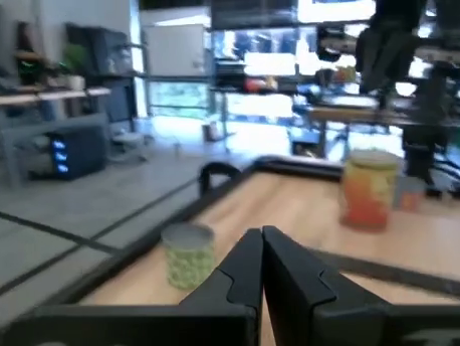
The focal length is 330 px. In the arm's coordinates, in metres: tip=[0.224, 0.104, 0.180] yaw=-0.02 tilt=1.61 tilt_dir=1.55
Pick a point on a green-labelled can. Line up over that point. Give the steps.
Green-labelled can: pixel (189, 252)
Going straight down, the gripper lands: below the picture
Gap right in the picture ~ -0.057 m
Gap up in the picture ~ 0.238 m
Picture right, in the arm's axes = (cos(yaw), sin(yaw)) = (cos(-0.02), sin(-0.02)) = (1.000, -0.020)
Picture up, in the arm's axes = (-sin(yaw), cos(yaw)) = (0.020, 1.000)
Move = gap right * picture right + gap up * picture up = -0.057 * (1.000, -0.020) + 0.238 * (0.020, 1.000) = (-0.052, 0.239) m
Target = tip + move = (0.224, 0.104) + (-0.052, 0.239) = (0.172, 0.343) m
Length of the move = sqrt((-0.052)**2 + 0.239**2) = 0.245 m
Lined up before moving (within 0.02 m)? 0.245 >= 0.02, so no
